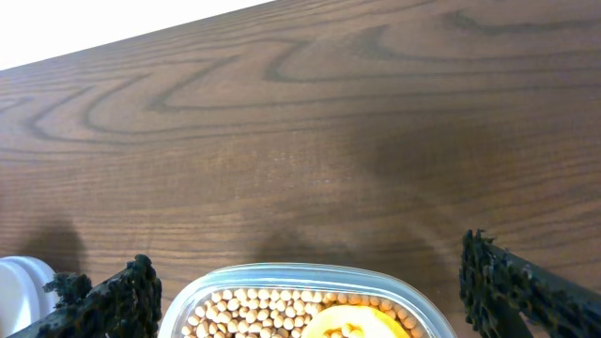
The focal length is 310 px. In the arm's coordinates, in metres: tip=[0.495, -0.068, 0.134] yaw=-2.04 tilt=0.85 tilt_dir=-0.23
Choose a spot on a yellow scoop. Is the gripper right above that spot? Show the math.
Yellow scoop: pixel (341, 314)
Where the gripper would land: (334, 284)
Error right in the image ≈ 0.001 m
Error up in the image ≈ -0.015 m
Image right, in the arm's axes = (cos(yaw), sin(yaw)) = (cos(-2.04), sin(-2.04)) = (-0.452, -0.892)
Image up, in the arm's axes = (-sin(yaw), cos(yaw)) = (0.892, -0.452)
Move = error right × image right + error up × image up = 0.001 × (-0.452, -0.892) + (-0.015) × (0.892, -0.452) = (-0.014, 0.006) m
Target = tip + move = (0.495, -0.068) + (-0.014, 0.006) = (0.481, -0.062) m
Length of the move = √((-0.014)² + 0.006²) = 0.015 m
Lined up (within 0.02 m)? 0.015 < 0.02, so yes
